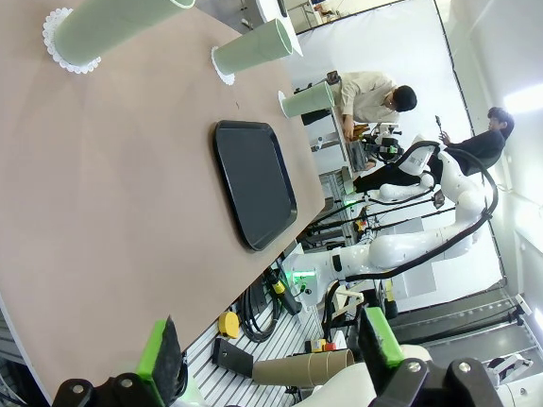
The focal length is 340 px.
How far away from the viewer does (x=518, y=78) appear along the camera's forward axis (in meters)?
3.128

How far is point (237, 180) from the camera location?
2.291 ft

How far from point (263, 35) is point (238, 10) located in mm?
2589

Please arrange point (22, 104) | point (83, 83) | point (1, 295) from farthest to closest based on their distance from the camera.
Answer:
point (83, 83) > point (22, 104) > point (1, 295)

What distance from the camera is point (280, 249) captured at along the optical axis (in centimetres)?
81.7

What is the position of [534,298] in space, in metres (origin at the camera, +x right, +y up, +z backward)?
(3.580, -1.293, -3.570)

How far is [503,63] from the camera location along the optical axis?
3.366m

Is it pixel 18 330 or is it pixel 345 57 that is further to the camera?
pixel 345 57

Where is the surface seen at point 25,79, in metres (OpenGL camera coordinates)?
(-0.245, 0.124, -0.265)

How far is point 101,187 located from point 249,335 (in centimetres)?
58.8

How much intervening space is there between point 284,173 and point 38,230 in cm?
75.5

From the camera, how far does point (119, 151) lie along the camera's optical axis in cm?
38.9

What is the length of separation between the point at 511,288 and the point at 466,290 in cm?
140.7

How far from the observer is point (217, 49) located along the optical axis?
28.13 inches

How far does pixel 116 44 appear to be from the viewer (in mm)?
322

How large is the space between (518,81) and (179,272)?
4376 mm

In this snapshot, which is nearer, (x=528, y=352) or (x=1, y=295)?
(x=1, y=295)

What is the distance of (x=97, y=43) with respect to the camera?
0.305m

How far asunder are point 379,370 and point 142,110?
450 millimetres

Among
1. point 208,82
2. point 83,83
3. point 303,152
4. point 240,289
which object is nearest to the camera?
point 83,83

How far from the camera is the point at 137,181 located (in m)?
0.412

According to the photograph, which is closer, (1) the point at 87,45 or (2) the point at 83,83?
(1) the point at 87,45

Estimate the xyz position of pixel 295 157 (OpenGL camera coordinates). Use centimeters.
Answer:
(7.8, 15.3, -112.6)
